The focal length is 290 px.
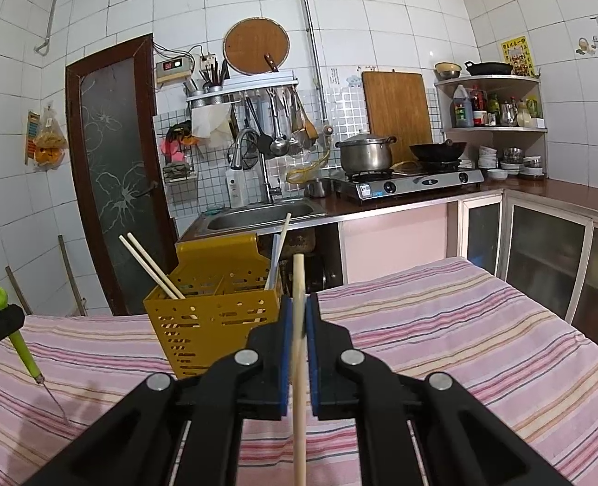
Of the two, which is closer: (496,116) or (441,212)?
(441,212)

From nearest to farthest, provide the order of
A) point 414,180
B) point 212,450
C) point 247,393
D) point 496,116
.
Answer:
1. point 212,450
2. point 247,393
3. point 414,180
4. point 496,116

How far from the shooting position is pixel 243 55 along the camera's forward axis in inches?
51.48

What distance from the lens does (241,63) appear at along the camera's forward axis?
4.328 ft

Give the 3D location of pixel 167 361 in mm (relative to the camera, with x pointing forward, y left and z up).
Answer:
(360, 191, -175)

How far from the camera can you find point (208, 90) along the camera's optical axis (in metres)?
1.284

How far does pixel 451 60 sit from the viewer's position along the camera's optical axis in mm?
1496

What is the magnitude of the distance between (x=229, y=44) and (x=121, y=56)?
686 mm

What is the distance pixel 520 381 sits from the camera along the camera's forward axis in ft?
0.698

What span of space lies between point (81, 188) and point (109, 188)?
0.219 meters

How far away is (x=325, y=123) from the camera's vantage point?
1.466 meters

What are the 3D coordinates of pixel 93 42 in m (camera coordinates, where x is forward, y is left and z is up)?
(1.100, 1.308, 1.242)

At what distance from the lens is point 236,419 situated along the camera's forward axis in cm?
5.3

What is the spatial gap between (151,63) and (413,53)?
5.343 ft

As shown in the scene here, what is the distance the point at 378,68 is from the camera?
57.26 inches

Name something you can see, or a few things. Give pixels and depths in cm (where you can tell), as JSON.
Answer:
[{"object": "caddy", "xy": [212, 321], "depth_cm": 28.8}, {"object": "wooden chopstick", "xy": [298, 387]}]

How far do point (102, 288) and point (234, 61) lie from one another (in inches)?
65.04

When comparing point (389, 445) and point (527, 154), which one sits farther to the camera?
point (527, 154)
